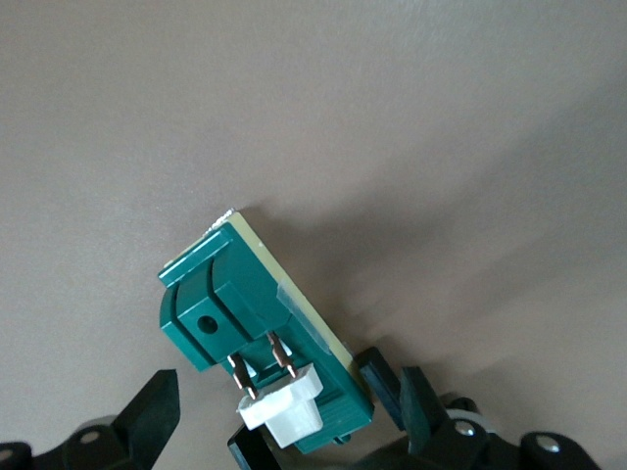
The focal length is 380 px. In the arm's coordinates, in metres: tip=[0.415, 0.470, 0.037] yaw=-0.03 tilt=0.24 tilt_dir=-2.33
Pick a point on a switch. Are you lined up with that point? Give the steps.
Switch: at (246, 295)
Going straight down, the gripper lands at: (293, 367)
Offset right in the picture ≈ -0.019 m
Offset up in the picture ≈ 0.035 m
Picture right, in the arm's axes = (cos(yaw), sin(yaw)) = (cos(-0.03), sin(-0.03)) = (1.000, -0.030)
Picture up, in the arm's axes = (-sin(yaw), cos(yaw)) = (0.030, 1.000)
Move = offset right × picture right + offset up × picture up = -0.019 × (1.000, -0.030) + 0.035 × (0.030, 1.000) = (-0.018, 0.036) m
Goal = tip + move = (0.415, 0.470) + (-0.018, 0.036) = (0.397, 0.506) m
Length of the move = √((-0.018)² + 0.036²) = 0.040 m
Lined up (within 0.02 m)? 0.040 ≥ 0.02, so no
